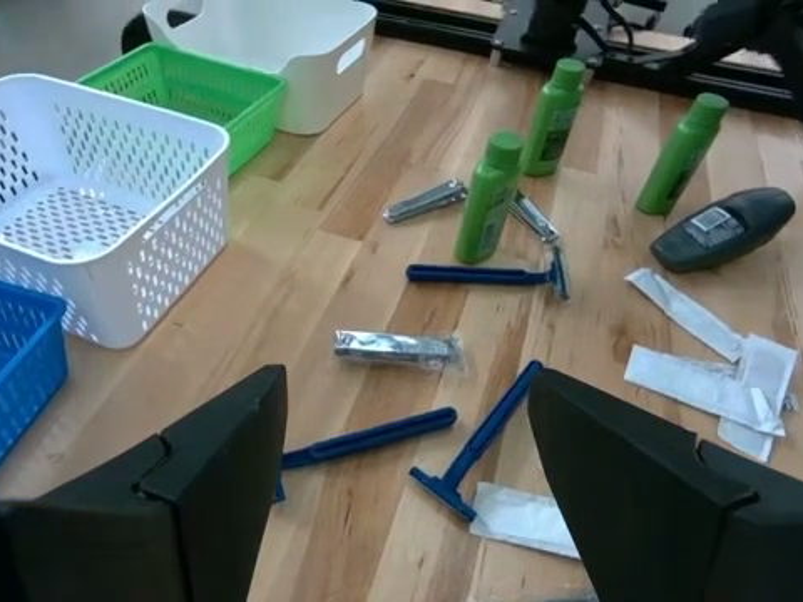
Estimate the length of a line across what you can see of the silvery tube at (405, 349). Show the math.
True span ≈ 8.2 cm
Opposite edges: (333, 344), (462, 353)
Span in pixels = sqrt((462 - 333)^2 + (353 - 344)^2) = 129 px
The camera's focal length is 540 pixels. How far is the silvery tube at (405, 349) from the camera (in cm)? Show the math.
Depth = focal length * true span / span in pixels = 540 * 8.2 / 129 = 34.3 cm
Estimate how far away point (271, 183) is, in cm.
46.2
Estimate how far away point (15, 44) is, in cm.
253.1
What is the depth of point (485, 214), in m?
0.373
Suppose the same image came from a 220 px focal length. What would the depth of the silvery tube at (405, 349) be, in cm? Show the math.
Depth = focal length * true span / span in pixels = 220 * 8.2 / 129 = 14.0 cm
